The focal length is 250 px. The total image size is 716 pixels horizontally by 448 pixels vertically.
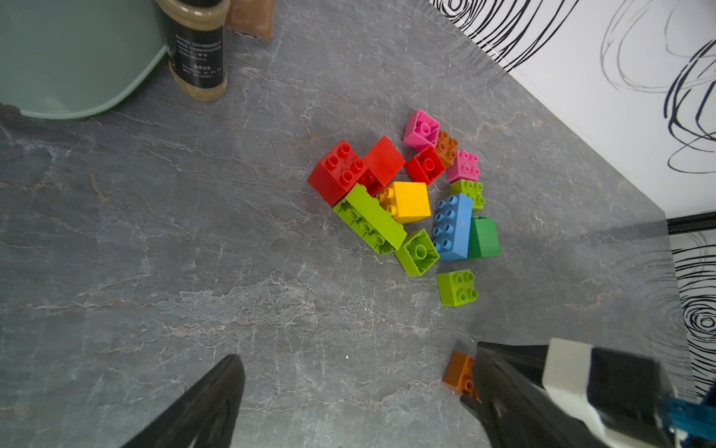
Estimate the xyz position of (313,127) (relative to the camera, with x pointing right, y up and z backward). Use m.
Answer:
(-0.041, 0.089, -0.243)

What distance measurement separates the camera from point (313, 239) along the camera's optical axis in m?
0.221

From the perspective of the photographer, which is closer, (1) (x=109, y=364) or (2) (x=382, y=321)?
(1) (x=109, y=364)

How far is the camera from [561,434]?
5.6 centimetres

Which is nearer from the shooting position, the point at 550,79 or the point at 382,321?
the point at 382,321

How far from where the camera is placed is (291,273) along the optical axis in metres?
0.207

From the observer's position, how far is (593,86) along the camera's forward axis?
41.9 cm

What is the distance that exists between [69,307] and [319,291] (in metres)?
0.154

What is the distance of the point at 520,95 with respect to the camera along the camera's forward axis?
42.8 centimetres

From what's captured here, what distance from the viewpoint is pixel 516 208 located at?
359 millimetres

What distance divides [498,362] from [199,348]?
18.2 cm

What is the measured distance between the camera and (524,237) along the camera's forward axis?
354 mm

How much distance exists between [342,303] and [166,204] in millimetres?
152

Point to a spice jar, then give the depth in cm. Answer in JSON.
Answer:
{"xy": [197, 50], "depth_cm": 16.0}

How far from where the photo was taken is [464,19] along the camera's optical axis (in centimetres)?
38.3

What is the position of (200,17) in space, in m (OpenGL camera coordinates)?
(-0.087, 0.109, -0.140)

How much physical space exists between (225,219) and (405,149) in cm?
20.2

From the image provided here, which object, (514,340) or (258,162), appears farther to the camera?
(514,340)
